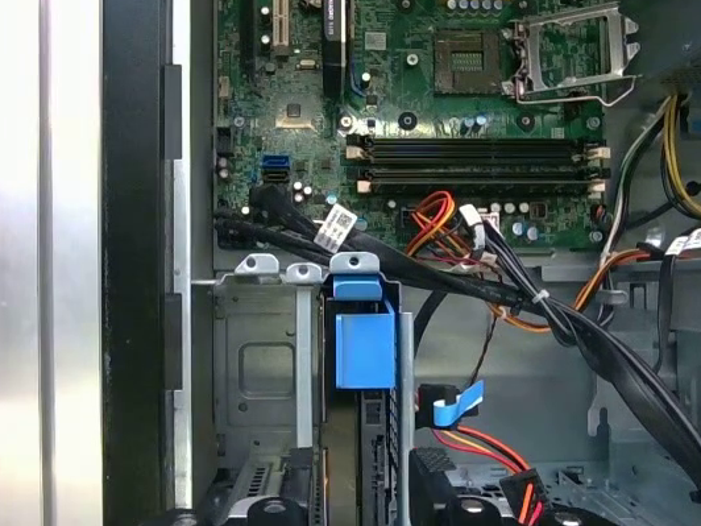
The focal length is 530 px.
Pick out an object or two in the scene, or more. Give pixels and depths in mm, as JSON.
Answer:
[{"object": "disk", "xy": [366, 463], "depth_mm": 188}]

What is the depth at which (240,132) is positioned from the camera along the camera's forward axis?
1.063 ft

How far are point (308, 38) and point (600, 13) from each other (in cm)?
17.6

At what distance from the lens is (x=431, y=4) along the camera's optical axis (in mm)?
335

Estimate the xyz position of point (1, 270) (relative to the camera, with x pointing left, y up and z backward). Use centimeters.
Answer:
(22.9, -0.5, -33.2)

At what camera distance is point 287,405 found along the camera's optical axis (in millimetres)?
334

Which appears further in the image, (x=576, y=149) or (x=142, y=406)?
(x=576, y=149)

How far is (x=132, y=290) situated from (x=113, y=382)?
0.03 m

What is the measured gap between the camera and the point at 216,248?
329 mm

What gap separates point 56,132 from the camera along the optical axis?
0.34 metres

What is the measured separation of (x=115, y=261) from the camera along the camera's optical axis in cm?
16.4

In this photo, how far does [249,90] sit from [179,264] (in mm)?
188

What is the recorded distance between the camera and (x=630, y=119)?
0.35m

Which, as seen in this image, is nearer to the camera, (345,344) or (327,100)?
(345,344)

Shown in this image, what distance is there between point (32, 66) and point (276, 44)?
0.548ft

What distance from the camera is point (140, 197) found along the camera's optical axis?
16.5 cm

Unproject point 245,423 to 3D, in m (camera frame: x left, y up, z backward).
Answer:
(0.067, -0.103, -0.332)

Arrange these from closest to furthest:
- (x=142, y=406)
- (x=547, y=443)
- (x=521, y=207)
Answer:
(x=142, y=406)
(x=521, y=207)
(x=547, y=443)
